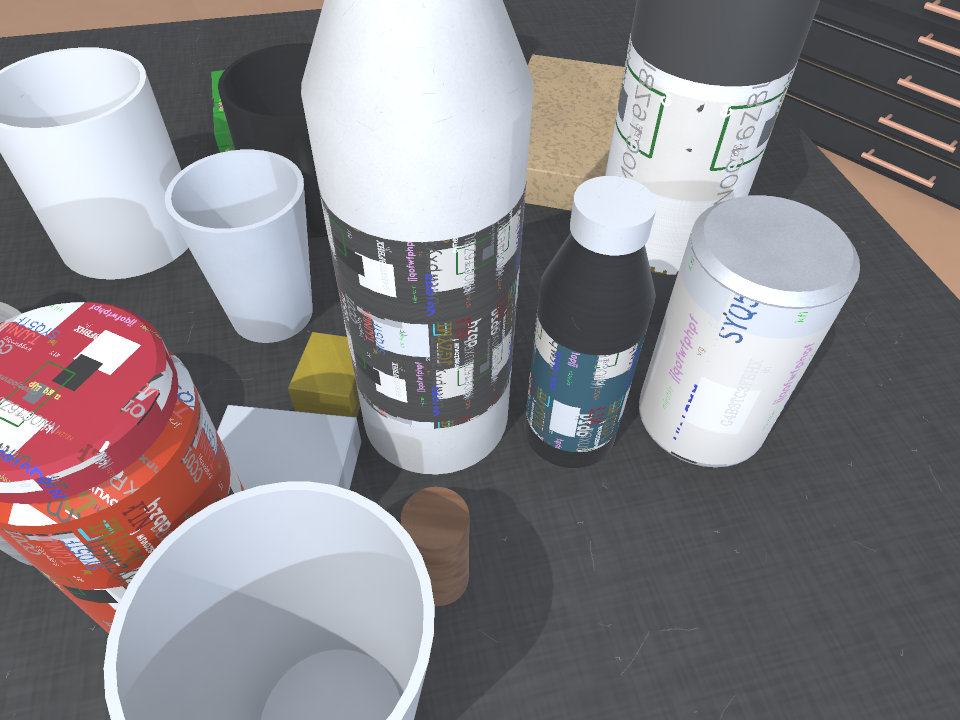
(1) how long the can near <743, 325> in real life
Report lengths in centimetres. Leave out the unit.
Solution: 13.1
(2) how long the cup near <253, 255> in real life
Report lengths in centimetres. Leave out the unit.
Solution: 10.0
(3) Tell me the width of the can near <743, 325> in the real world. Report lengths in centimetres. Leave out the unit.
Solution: 6.4
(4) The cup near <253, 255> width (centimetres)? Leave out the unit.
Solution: 5.9
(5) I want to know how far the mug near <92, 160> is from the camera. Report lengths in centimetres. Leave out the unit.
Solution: 37.9
